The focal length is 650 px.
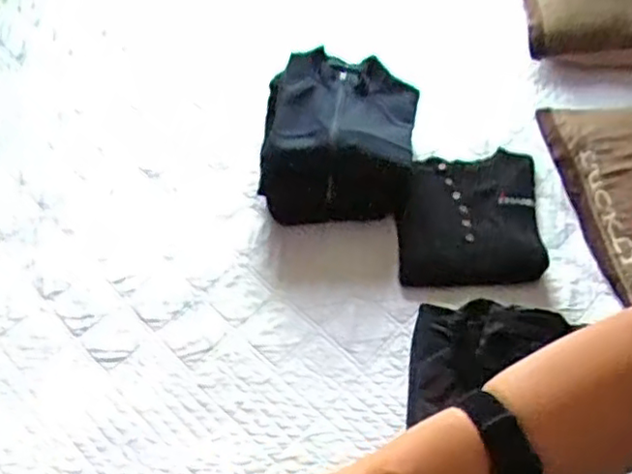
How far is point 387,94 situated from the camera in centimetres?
120.5

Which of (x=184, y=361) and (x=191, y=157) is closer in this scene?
(x=184, y=361)

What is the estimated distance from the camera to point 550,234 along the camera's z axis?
1117 mm

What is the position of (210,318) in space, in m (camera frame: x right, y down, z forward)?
(-0.168, 0.130, 1.042)

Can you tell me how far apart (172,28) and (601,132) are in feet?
2.883

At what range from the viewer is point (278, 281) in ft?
3.576

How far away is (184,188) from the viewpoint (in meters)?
1.216

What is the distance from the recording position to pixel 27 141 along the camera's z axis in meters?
1.311

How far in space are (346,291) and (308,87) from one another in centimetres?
38.4

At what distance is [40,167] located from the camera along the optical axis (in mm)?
1272

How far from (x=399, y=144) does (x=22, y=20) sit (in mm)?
1051

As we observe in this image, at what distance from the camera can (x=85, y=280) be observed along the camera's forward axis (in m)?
1.112

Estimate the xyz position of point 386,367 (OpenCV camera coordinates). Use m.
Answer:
(0.105, 0.193, 0.969)

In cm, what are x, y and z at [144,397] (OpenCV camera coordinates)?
(-25.5, 23.8, 97.3)

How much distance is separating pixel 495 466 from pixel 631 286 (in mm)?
755

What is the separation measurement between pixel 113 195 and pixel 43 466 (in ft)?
1.701

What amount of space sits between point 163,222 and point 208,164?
140 mm

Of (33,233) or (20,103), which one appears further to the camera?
(20,103)

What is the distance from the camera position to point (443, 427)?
14.26 inches

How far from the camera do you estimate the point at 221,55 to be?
4.248ft

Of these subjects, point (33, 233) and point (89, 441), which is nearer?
point (89, 441)

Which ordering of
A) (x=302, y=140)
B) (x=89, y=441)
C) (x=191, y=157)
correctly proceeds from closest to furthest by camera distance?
1. (x=89, y=441)
2. (x=302, y=140)
3. (x=191, y=157)

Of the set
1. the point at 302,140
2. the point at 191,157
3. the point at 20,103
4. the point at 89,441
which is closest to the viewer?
the point at 89,441
